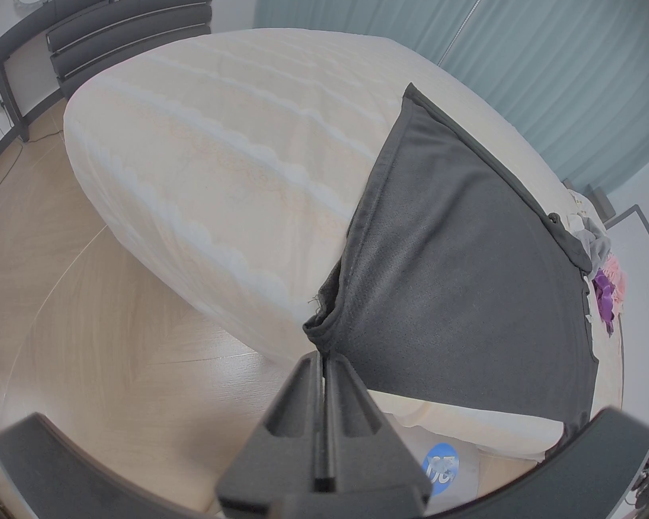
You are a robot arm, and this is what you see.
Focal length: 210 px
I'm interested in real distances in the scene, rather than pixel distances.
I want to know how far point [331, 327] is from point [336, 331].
5 mm
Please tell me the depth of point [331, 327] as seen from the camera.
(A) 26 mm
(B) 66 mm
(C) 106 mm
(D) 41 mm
C
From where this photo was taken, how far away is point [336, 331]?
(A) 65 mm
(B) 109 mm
B
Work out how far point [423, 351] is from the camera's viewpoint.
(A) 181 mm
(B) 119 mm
B
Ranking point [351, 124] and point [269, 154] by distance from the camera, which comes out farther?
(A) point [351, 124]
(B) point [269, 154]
A
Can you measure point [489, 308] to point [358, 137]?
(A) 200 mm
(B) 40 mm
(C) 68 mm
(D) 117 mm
A
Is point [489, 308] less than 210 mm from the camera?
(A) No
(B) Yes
B
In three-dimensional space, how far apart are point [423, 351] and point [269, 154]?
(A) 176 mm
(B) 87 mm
A
